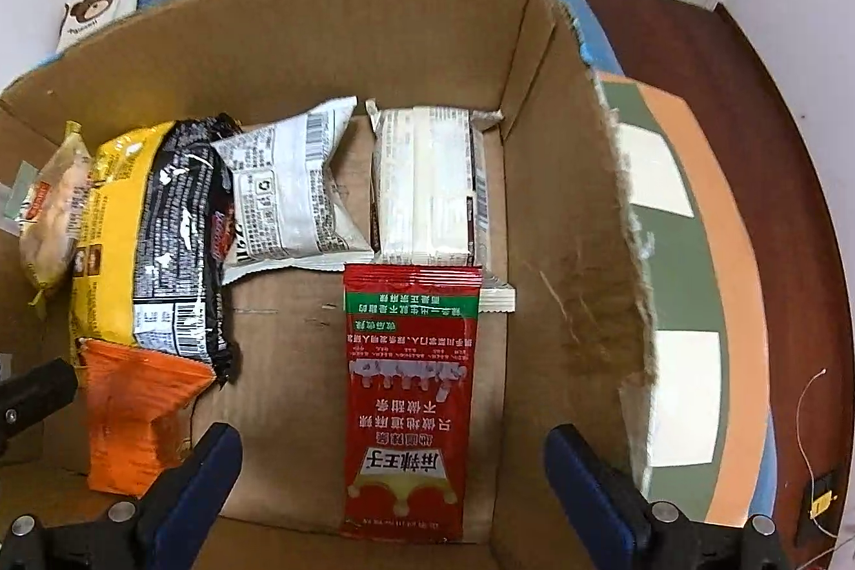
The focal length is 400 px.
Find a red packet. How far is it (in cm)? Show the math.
Position in the image: (411, 396)
Endpoints: (347, 403), (471, 405)
Size in the image = √((471 - 347)² + (405 - 403)²) = 124 px
True size ≈ 5.4 cm
Distance = focal length × true size / size in the image = 400 × 5.4 / 124 = 17.4 cm
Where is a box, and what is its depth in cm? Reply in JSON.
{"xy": [569, 279], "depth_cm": 13.0}
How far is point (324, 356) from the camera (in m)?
0.20
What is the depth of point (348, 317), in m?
0.17
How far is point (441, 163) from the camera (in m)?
0.17
